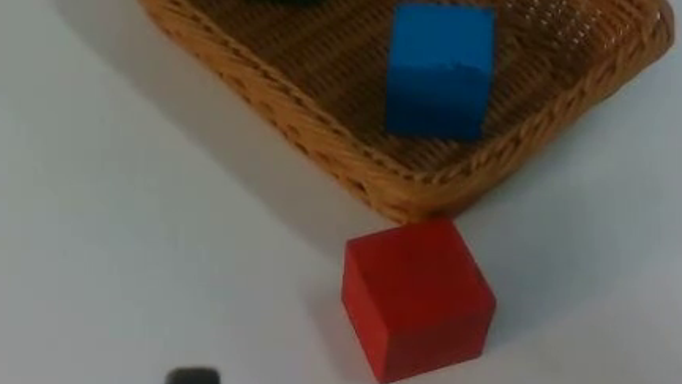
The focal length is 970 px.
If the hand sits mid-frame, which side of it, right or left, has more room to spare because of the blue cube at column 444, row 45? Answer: Left
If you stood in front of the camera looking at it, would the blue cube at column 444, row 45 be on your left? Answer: Yes
